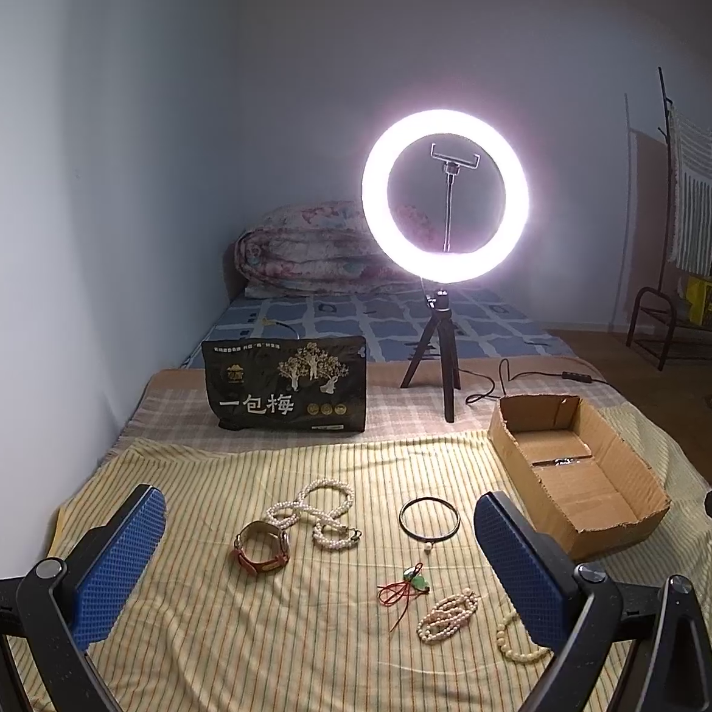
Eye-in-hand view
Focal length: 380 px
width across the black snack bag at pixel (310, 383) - 0.136 metres
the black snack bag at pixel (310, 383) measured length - 0.235 metres
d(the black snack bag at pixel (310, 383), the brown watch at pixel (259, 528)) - 0.225 metres
